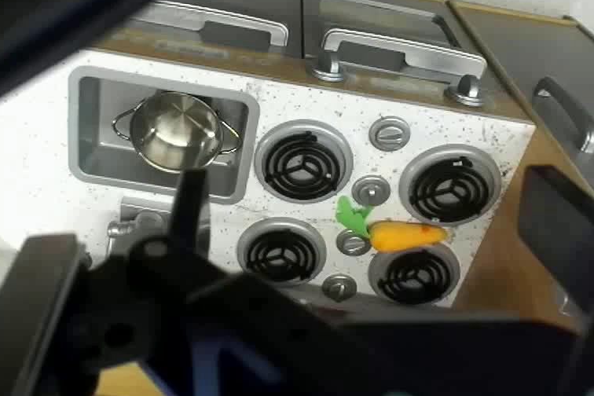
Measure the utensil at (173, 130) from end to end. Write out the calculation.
Actual size ≈ 12.5 cm
Edge pixels: (142, 101), (209, 163)
Apparent size = √((209 − 142)² + (163 − 101)²) = 91 px
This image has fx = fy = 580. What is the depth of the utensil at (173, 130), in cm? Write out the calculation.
Depth = focal length × actual size ÷ apparent size = 580 × 12.5 ÷ 91 = 79.7 cm
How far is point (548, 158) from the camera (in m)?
0.71
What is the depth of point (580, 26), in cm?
119.2
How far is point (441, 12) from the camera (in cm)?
113.8
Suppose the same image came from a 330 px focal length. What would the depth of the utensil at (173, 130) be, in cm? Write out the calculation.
Depth = focal length × actual size ÷ apparent size = 330 × 12.5 ÷ 91 = 45.3 cm
